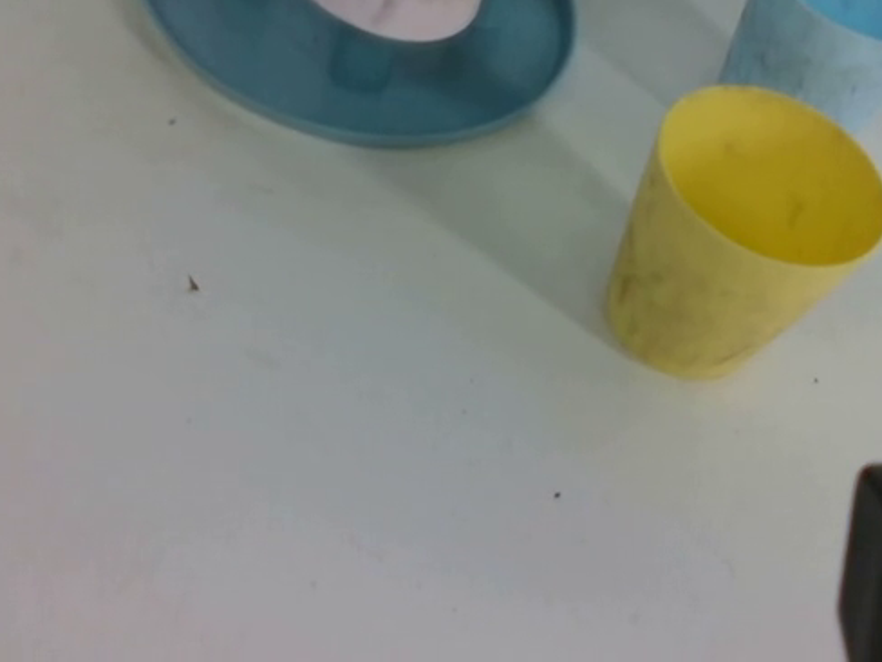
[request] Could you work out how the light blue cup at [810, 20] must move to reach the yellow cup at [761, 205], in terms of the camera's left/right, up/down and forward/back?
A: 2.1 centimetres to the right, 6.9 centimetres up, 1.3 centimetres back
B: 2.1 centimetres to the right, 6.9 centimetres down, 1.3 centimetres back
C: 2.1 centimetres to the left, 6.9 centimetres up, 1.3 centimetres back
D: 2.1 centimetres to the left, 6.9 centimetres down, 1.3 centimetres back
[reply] D
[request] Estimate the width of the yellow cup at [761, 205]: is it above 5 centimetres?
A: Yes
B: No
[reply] A
